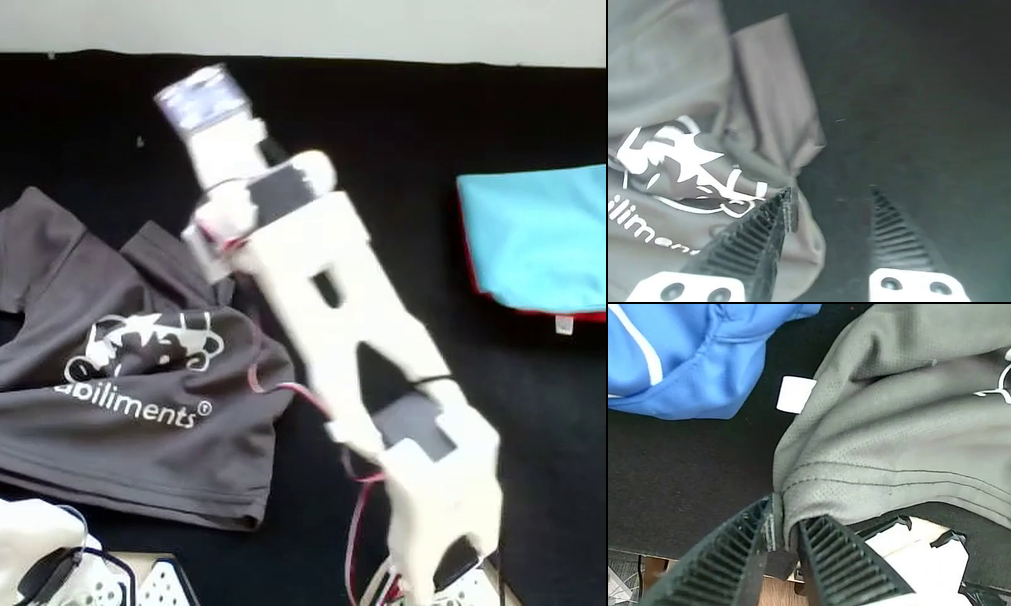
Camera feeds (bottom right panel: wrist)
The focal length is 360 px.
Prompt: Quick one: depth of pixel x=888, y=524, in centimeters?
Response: Approximately 26.6 centimeters.

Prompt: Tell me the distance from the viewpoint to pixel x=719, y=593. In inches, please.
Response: It's roughly 3.4 inches from the lens.

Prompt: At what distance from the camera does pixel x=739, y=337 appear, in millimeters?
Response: Estimated at 126 millimeters.

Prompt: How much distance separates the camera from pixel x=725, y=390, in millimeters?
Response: Estimated at 139 millimeters.

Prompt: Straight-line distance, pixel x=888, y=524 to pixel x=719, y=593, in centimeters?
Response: Just about 19.8 centimeters.

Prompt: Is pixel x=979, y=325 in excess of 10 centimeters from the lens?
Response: Yes.

